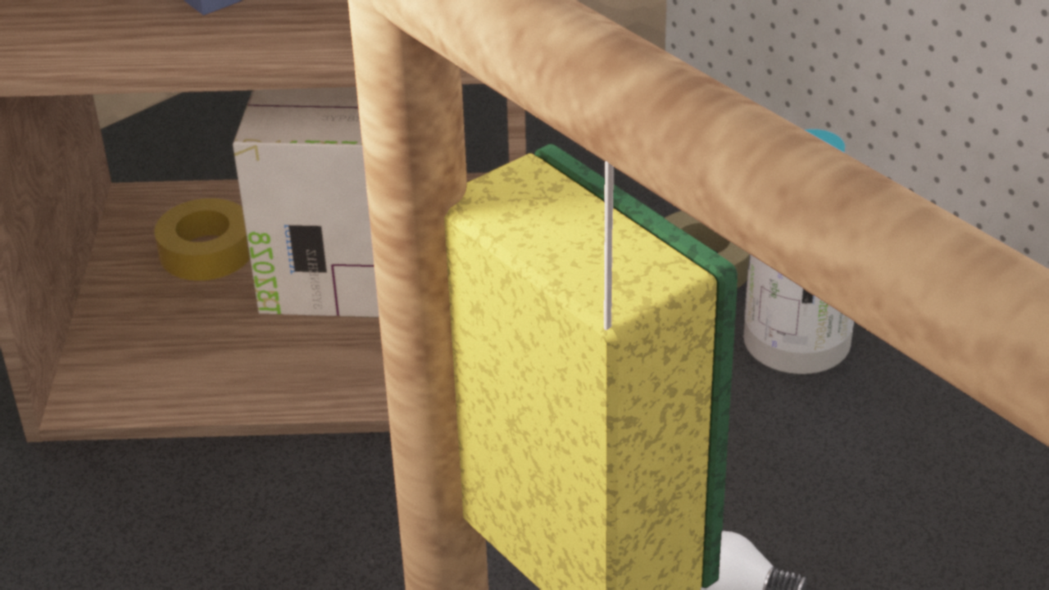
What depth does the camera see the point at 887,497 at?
In this image, the depth of the point at 887,497 is roughly 0.893 m.
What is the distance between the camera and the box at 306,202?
The estimated depth of the box at 306,202 from the camera is 0.955 m.
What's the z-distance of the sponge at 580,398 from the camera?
The picture puts the sponge at 580,398 at a depth of 0.423 m.
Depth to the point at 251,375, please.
From the viewpoint of this photo, the point at 251,375 is 0.966 m away.
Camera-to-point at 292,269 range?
The z-distance from the camera to the point at 292,269 is 0.984 m.
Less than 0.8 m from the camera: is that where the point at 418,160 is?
yes
